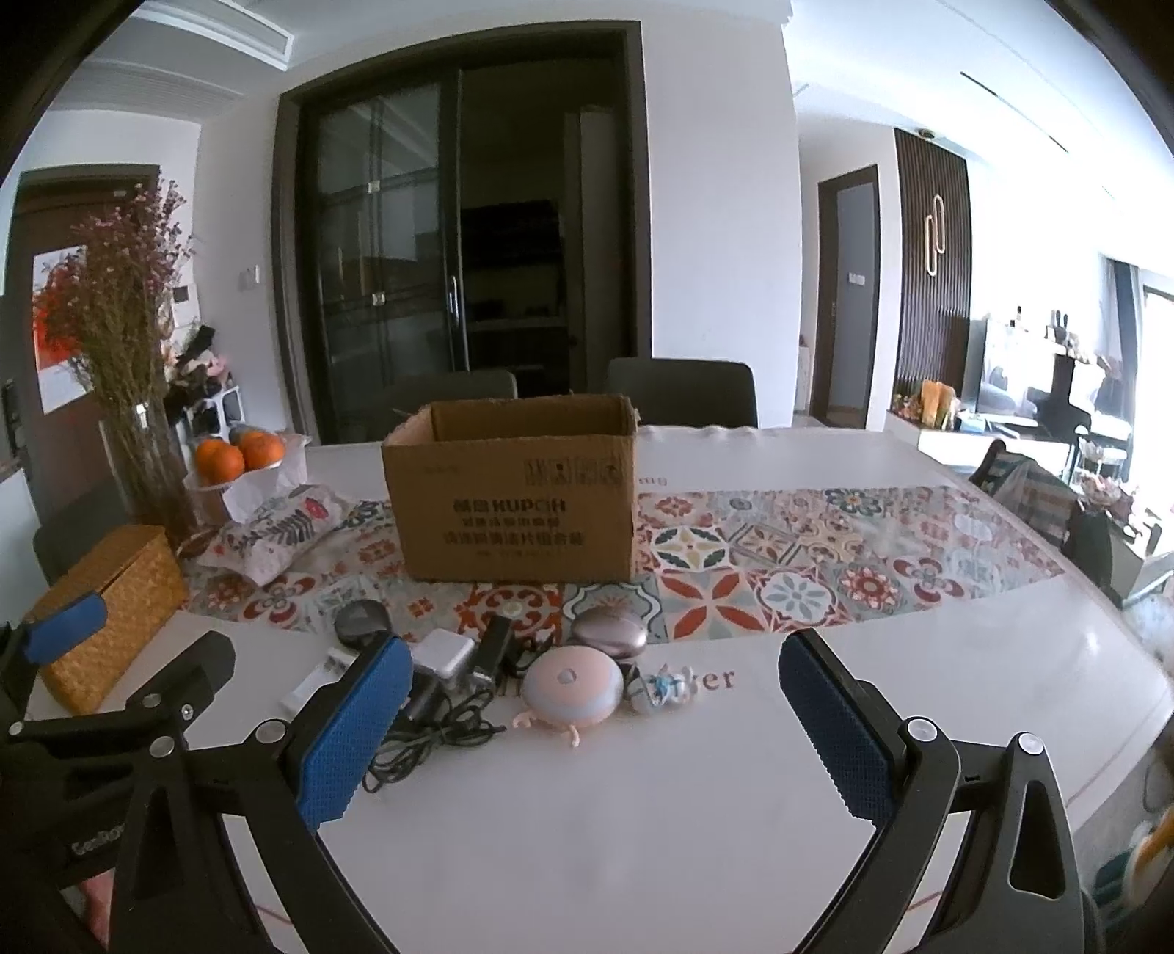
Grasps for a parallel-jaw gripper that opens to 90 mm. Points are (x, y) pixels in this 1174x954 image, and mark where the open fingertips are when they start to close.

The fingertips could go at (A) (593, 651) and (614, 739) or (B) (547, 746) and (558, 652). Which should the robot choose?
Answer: B

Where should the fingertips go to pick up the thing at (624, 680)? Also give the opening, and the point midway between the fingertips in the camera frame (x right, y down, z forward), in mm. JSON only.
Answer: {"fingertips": [[643, 734], [648, 657]], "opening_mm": 75, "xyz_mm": [38, 136, 308]}

